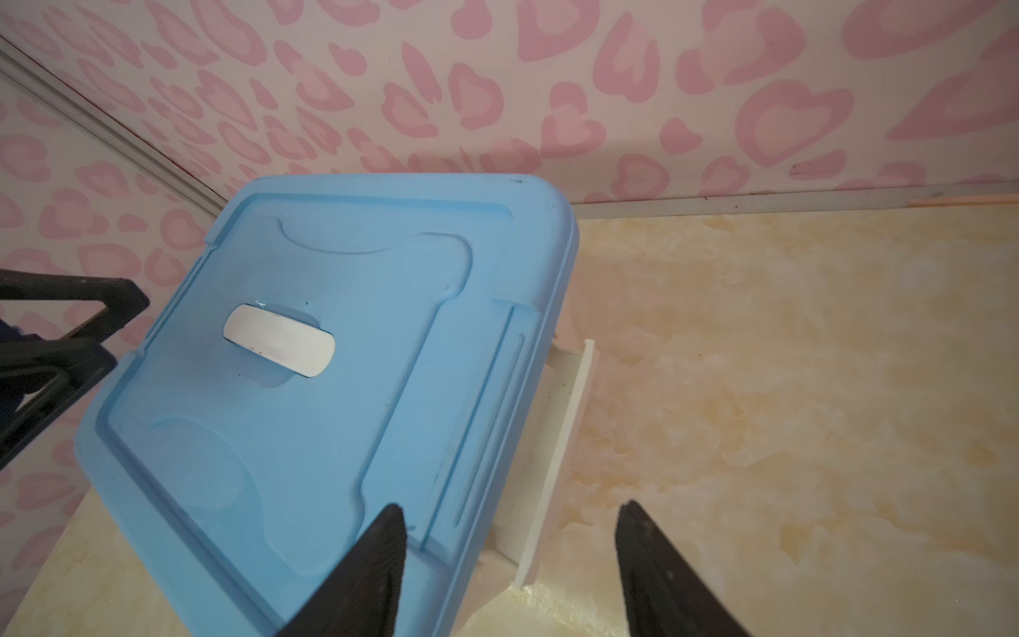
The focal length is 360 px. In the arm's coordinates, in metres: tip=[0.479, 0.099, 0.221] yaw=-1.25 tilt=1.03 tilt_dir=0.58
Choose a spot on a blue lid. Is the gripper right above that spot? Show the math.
Blue lid: pixel (245, 463)
Where the gripper would land: (612, 528)
Gap right in the picture ~ -0.156 m
Gap up in the picture ~ 0.029 m
Picture right, in the arm's axes = (cos(yaw), sin(yaw)) = (cos(-1.25), sin(-1.25)) = (0.315, -0.949)
Picture up, in the arm's axes = (-sin(yaw), cos(yaw)) = (0.949, 0.315)
Move = gap right * picture right + gap up * picture up = -0.156 * (0.315, -0.949) + 0.029 * (0.949, 0.315) = (-0.022, 0.157) m
Target = tip + move = (0.479, 0.099) + (-0.022, 0.157) = (0.457, 0.256) m
Length of the move = sqrt((-0.022)**2 + 0.157**2) = 0.159 m
Lined up (within 0.02 m)? 0.159 >= 0.02, so no
